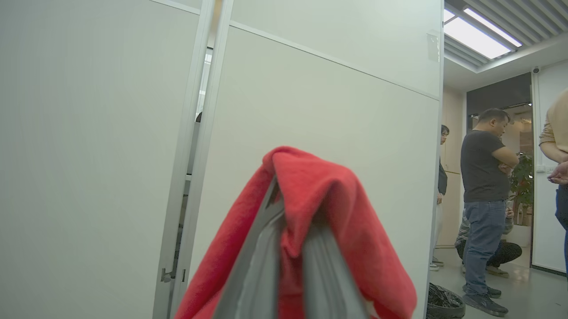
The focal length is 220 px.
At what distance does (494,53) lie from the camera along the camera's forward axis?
9.871 ft

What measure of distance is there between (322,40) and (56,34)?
0.811 m

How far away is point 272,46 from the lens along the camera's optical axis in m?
0.757

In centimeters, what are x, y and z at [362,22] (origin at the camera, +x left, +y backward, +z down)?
(-33.9, -91.7, -58.6)

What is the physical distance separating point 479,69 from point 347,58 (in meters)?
3.773

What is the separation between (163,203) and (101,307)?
0.295 meters

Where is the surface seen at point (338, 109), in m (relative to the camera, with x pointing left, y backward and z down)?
(-0.213, -0.839, -0.192)

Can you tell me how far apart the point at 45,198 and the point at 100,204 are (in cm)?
12.0

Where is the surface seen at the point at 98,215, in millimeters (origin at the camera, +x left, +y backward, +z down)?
(473, -546, 143)

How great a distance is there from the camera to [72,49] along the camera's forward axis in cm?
54.2

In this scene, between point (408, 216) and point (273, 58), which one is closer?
point (273, 58)

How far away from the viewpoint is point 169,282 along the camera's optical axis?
0.595m

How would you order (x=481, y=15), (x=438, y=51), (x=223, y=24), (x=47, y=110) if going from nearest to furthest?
(x=47, y=110) → (x=223, y=24) → (x=438, y=51) → (x=481, y=15)

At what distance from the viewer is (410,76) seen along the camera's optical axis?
3.281ft

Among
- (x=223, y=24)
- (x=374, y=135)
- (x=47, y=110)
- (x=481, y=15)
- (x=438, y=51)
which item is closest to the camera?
(x=47, y=110)

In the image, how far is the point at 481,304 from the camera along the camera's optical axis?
1298 mm

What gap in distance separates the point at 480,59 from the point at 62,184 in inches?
183.84

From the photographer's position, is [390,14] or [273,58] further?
[390,14]

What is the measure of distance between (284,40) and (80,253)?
872mm

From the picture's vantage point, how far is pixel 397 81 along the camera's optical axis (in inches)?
38.01

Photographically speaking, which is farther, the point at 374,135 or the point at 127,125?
the point at 374,135

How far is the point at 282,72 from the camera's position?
764 mm

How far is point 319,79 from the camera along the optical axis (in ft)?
2.685
